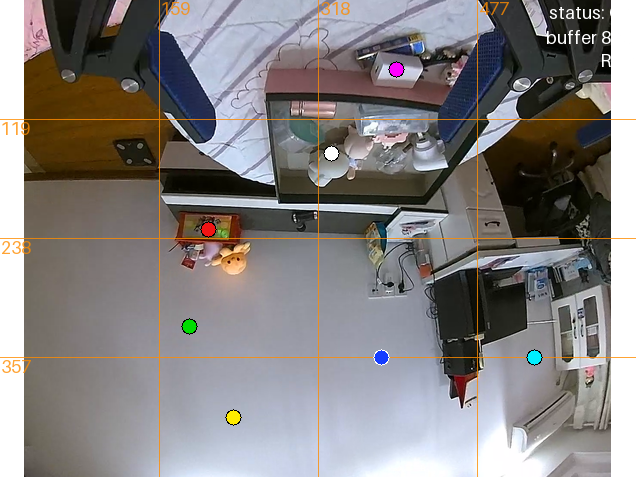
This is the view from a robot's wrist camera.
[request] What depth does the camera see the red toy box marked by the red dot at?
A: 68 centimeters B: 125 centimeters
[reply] B: 125 centimeters
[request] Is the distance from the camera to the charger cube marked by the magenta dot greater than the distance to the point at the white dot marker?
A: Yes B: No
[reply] B: No
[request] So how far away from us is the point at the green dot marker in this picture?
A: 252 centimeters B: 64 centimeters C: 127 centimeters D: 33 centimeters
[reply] C: 127 centimeters
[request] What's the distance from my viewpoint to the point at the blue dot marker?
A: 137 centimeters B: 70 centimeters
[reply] A: 137 centimeters
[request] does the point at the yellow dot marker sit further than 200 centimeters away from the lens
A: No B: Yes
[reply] A: No
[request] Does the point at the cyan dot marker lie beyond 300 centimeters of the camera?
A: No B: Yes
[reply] A: No
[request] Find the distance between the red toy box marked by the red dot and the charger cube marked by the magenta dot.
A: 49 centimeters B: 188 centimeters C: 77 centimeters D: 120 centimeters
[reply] D: 120 centimeters
